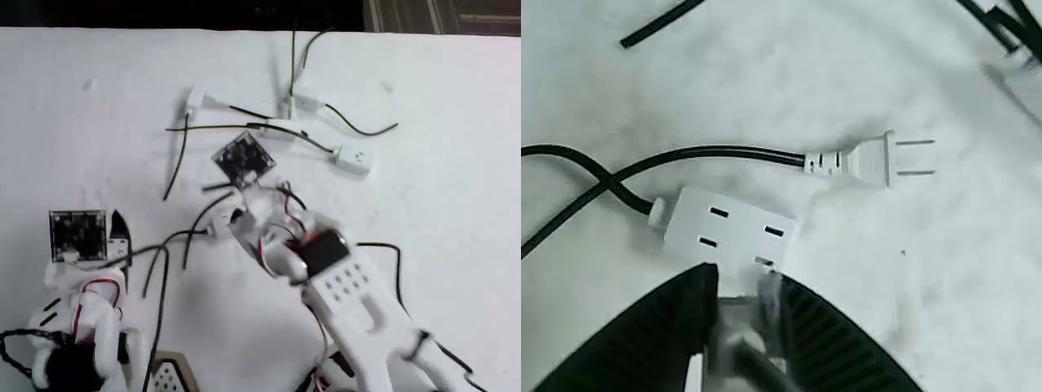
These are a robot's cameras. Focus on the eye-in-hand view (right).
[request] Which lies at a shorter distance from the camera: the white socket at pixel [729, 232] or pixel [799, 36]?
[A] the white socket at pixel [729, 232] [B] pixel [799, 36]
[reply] A
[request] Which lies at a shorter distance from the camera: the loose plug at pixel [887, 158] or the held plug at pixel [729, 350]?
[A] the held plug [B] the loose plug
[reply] A
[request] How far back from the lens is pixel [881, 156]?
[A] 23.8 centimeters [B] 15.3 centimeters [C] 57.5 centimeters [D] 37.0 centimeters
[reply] A
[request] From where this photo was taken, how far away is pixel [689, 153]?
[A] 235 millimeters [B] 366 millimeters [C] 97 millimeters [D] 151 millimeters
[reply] A
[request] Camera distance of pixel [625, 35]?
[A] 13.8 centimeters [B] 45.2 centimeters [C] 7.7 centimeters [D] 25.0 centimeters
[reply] D
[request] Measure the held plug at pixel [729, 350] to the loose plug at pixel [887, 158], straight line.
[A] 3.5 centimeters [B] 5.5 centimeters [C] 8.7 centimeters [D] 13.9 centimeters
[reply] D
